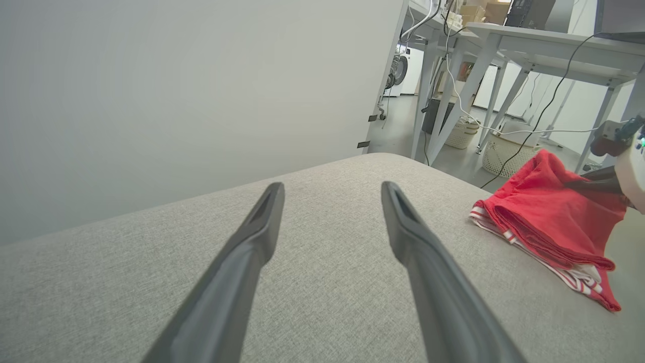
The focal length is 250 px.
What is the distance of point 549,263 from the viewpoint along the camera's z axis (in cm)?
30.4

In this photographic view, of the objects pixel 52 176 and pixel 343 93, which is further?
pixel 343 93

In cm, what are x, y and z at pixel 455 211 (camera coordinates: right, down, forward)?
(21.1, 6.0, 38.1)

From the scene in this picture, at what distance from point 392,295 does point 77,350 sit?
22.2 centimetres

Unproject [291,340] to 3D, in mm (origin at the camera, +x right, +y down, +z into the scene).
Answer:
(-20, 114, 165)

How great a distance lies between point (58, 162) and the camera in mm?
357

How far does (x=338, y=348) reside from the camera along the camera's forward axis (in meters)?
0.166

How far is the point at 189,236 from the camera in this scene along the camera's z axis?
9.43 inches

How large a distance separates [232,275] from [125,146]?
1.538 feet

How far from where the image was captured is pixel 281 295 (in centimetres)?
19.4

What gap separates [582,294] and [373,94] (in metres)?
0.662

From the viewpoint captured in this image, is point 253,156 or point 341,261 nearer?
point 341,261

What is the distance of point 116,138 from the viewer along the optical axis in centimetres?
39.5

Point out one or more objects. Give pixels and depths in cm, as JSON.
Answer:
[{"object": "plain wall", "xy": [176, 91], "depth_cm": 42.2}, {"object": "garment", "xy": [549, 222], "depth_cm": 32.0}]

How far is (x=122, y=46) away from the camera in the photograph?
34.9 centimetres

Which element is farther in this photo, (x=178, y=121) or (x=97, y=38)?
(x=178, y=121)

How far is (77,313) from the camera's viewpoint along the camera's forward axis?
0.507ft

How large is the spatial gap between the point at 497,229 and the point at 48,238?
537mm
